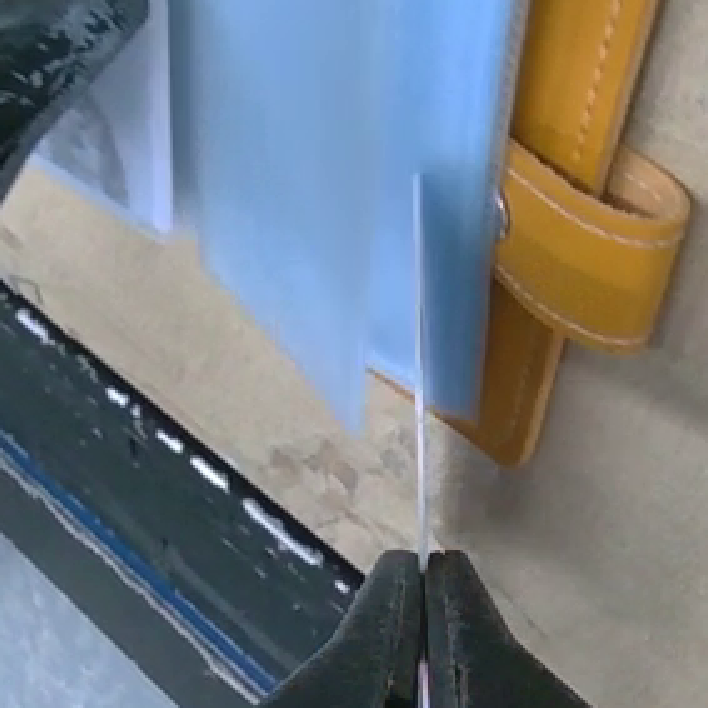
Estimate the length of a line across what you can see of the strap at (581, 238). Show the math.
Real size ≈ 2.3 cm
Edge pixels: (510, 216), (672, 268)
Size in the image = √((672 − 510)² + (268 − 216)²) = 170 px
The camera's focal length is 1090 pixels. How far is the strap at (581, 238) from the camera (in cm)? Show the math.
Depth = focal length × real size / size in the image = 1090 × 2.3 / 170 = 14.7 cm
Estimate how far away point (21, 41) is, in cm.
15.1
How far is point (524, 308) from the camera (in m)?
0.162
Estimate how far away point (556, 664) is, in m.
0.213
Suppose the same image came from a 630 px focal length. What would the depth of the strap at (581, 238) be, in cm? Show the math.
Depth = focal length × real size / size in the image = 630 × 2.3 / 170 = 8.5 cm
